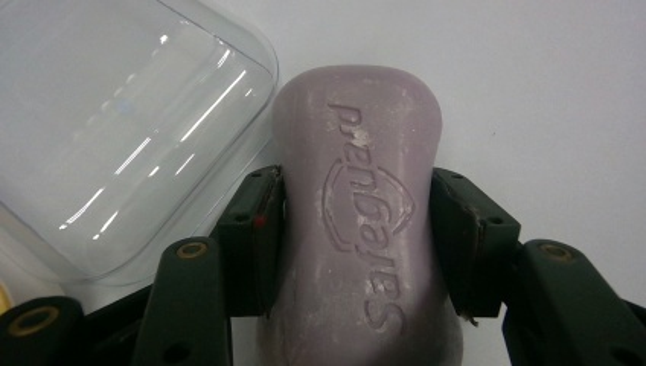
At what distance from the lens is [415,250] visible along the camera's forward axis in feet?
0.243

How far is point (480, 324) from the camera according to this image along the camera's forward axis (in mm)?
95

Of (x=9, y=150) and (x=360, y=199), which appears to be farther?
(x=9, y=150)

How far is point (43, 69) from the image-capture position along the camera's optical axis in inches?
4.97

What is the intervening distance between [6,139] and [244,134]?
8.5cm

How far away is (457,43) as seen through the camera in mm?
132

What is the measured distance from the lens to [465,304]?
72mm

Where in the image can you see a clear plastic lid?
[115,130]

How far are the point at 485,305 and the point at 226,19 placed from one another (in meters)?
0.135

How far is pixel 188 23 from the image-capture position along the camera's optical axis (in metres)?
0.133

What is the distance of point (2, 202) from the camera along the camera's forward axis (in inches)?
4.38

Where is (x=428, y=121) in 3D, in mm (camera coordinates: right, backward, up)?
(26, -81, 15)

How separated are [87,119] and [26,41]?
0.149 feet

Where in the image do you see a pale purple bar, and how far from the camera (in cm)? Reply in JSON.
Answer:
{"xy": [358, 221], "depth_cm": 7.4}

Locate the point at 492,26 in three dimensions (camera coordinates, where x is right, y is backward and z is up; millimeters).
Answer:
(70, -135, 64)

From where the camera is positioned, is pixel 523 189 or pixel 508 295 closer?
pixel 508 295

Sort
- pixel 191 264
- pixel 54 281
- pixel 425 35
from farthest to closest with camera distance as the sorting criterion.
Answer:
1. pixel 425 35
2. pixel 54 281
3. pixel 191 264

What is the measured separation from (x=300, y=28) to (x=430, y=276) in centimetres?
10.8

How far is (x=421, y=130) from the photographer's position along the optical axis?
8.0 centimetres
